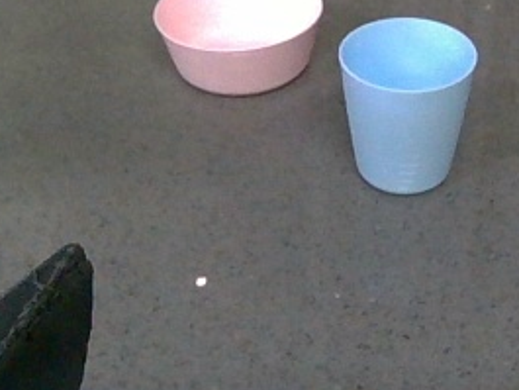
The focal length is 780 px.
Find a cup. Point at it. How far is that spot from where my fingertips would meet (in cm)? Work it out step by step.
Where the fingertips would meet: pixel (408, 263), depth ≈ 10.0 cm
Cup: pixel (410, 67), depth ≈ 47.2 cm
Forward = object depth - fingertip depth = 47.2 - 10.0 = 37.2 cm
Right of the fingertips ≈ 3.0 cm
Down from the fingertips ≈ -3.5 cm
Straight-line distance = √(forward² + right² + down²) = √(37.2² + 3.0² + (-3.5)²) = 37.5 cm
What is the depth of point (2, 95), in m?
0.55
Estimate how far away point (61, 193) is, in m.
0.46
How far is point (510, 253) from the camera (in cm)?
41.7
